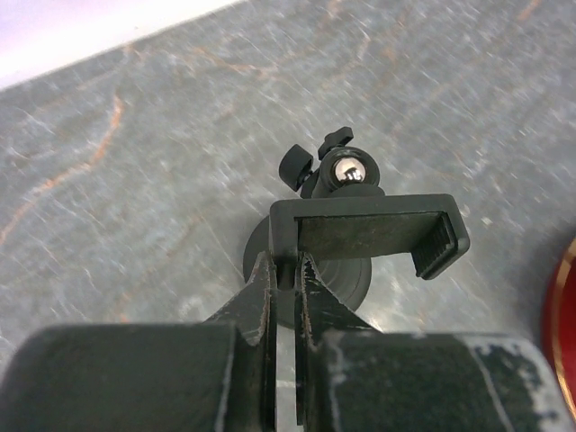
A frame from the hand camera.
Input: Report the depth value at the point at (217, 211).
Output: ~0.33m
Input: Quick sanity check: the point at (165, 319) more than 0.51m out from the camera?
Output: no
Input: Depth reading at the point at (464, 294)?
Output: ~0.33m
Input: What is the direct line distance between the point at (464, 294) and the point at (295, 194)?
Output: ~0.18m
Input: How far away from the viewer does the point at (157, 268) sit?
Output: ~0.31m
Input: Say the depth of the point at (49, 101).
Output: ~0.35m
